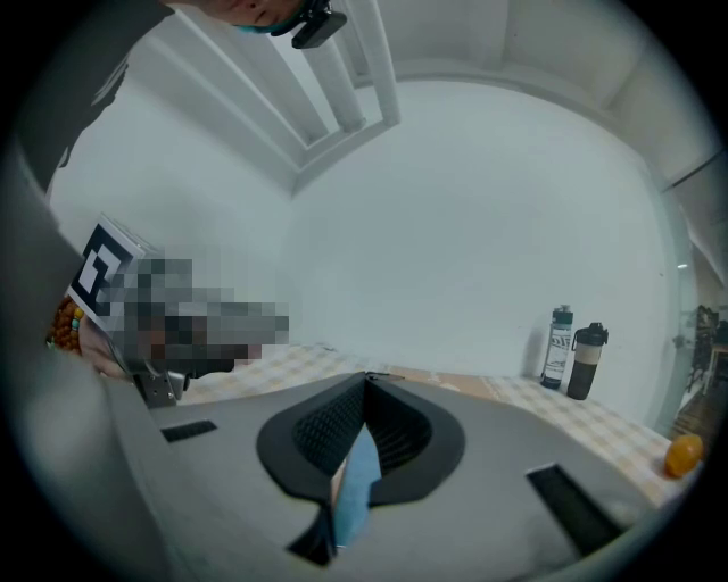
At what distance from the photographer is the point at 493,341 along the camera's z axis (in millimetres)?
481

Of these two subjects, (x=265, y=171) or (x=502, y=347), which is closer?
(x=502, y=347)

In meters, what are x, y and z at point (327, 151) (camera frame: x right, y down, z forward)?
(-0.198, -0.712, 0.750)

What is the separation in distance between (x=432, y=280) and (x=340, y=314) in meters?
0.353

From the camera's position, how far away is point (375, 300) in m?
0.603

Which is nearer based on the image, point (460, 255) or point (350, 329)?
point (460, 255)

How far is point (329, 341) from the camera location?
64.0 cm

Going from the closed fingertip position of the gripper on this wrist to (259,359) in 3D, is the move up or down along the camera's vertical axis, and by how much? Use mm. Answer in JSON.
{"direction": "down", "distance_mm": 161}

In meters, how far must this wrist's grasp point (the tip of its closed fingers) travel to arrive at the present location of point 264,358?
0.485

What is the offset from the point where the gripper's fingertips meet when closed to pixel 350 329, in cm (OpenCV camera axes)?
(-4.5, 10.0, 51.3)

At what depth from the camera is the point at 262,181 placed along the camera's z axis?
60.1cm

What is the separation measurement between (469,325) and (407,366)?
0.248m

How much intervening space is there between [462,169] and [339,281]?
0.671 m

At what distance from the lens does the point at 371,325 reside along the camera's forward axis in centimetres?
60.0

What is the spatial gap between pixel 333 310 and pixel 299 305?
0.162 meters

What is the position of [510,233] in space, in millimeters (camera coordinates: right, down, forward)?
(520, -194, 492)

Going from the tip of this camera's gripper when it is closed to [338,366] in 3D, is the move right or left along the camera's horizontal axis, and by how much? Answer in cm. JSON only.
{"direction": "left", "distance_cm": 7.4}

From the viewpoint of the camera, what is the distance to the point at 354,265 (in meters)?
0.639

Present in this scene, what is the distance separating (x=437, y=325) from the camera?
1.765 feet

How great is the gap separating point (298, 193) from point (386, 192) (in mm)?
445

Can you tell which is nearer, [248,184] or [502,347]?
[502,347]

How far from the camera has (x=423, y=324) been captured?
1.807ft

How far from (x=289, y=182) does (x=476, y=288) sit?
37.62 inches

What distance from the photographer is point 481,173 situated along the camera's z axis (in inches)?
20.99

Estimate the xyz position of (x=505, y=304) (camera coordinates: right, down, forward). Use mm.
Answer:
(472, 55, 481)
